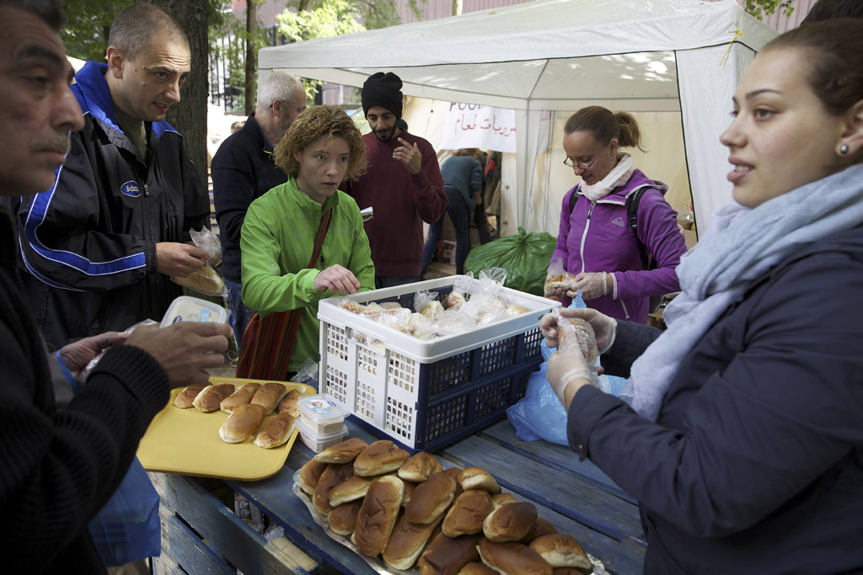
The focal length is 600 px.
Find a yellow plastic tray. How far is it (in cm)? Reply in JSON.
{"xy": [206, 443], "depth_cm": 134.9}
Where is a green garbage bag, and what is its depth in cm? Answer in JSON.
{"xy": [516, 259], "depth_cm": 396.3}
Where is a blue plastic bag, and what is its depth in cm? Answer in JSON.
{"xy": [546, 404], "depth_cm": 148.4}
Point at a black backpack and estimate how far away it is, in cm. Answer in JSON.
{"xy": [635, 227], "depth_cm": 206.0}
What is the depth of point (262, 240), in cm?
175.9
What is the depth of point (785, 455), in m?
0.73
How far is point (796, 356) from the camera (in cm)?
73.0
